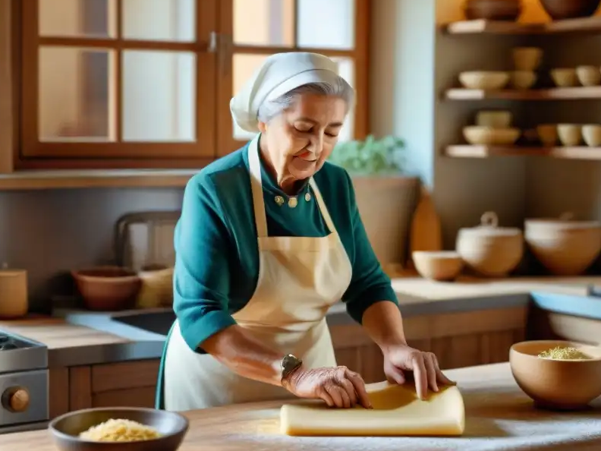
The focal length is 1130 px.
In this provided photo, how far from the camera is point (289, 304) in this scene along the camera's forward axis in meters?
2.62

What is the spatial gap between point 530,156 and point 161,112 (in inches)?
65.0

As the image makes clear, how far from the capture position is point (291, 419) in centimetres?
211

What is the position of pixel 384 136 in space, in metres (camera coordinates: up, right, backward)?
(0.39, 0.36, -4.89)

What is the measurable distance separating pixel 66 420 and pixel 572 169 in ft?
10.8

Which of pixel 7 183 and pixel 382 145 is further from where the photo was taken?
pixel 382 145

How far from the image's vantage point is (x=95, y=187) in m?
3.98

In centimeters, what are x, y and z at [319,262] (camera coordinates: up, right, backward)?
(-9, 4, -262)

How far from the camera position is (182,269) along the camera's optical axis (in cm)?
240

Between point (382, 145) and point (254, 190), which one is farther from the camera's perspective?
point (382, 145)

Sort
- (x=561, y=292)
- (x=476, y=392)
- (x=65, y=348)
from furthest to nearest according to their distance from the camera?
(x=561, y=292), (x=65, y=348), (x=476, y=392)

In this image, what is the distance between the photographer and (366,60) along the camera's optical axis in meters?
4.93

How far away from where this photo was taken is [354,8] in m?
4.88

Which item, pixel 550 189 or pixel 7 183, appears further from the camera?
pixel 550 189

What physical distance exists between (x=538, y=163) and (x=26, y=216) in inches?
89.3

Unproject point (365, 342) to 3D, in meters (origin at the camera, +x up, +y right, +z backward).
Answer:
(-0.39, 0.22, -3.80)

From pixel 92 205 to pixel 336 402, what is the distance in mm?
2011

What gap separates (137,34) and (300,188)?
6.29 feet

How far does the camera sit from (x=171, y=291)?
3871 mm

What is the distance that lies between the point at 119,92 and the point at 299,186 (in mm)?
1803

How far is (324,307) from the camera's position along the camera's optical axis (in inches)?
107

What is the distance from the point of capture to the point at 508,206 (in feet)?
16.2

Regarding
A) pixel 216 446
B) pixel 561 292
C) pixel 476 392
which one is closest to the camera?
pixel 216 446
